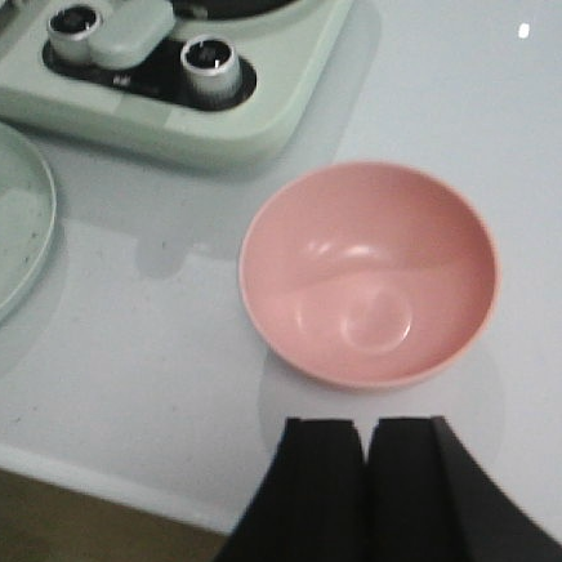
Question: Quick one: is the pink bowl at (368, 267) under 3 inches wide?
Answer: No

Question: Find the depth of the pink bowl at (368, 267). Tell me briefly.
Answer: About 15.2 inches from the camera.

